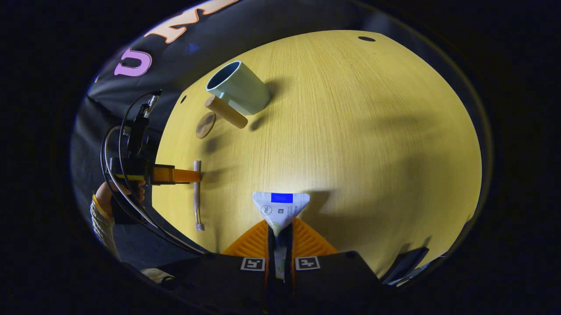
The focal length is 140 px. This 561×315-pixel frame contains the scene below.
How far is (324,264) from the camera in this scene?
0.184 feet

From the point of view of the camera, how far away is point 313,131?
19.2cm

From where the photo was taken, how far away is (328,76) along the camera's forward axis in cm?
20.2

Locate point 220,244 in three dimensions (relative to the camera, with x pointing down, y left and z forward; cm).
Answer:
(19.2, 12.2, 22.0)

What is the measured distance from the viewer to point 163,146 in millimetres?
516

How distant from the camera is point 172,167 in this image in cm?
20.8

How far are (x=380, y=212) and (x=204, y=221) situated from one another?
32.3 centimetres

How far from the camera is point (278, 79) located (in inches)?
10.01

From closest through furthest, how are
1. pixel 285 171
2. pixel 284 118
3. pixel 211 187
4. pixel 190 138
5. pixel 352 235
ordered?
1. pixel 352 235
2. pixel 285 171
3. pixel 284 118
4. pixel 211 187
5. pixel 190 138

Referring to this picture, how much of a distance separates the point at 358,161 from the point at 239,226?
214 mm

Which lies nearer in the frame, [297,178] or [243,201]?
[297,178]

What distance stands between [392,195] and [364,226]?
54 millimetres

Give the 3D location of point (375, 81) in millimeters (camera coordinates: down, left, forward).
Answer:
(-155, -161, 159)

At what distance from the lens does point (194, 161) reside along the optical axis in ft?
0.962

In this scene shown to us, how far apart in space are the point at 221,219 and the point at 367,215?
241 millimetres

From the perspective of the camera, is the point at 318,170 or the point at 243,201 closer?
the point at 318,170

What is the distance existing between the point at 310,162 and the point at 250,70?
19.7 cm

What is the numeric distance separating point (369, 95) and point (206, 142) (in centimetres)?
35.5

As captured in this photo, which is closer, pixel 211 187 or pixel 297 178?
pixel 297 178

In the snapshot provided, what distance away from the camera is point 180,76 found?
465 mm

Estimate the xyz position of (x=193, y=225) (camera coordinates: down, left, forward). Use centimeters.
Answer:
(18.2, 21.8, 27.0)

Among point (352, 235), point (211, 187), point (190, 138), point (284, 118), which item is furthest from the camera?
point (190, 138)

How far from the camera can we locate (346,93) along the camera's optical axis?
0.180m
